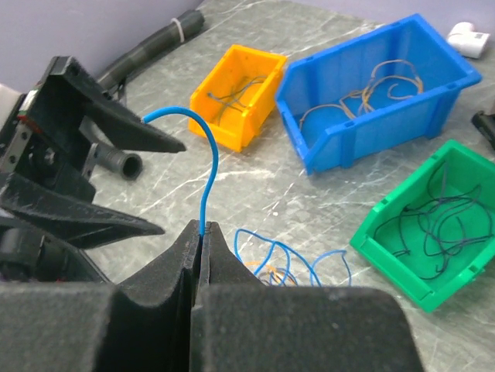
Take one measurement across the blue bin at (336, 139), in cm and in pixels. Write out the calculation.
True span ≈ 17.5 cm
Edge pixels: (357, 37), (400, 144)
Apparent span = √((400 - 357)² + (144 - 37)²) = 115 px
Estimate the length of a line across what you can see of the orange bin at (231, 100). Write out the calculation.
True span ≈ 13.2 cm
Edge pixels: (207, 75), (271, 110)
Apparent span = √((271 - 207)² + (110 - 75)²) = 73 px
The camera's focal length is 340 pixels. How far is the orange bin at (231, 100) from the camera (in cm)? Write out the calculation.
Depth = focal length · true span / apparent span = 340 · 13.2 / 73 = 61.5 cm
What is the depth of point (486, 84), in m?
0.533
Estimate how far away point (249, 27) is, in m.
0.771
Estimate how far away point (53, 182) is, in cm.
26.2
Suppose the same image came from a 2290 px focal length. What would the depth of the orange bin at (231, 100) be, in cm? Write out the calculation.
Depth = focal length · true span / apparent span = 2290 · 13.2 / 73 = 414.1 cm
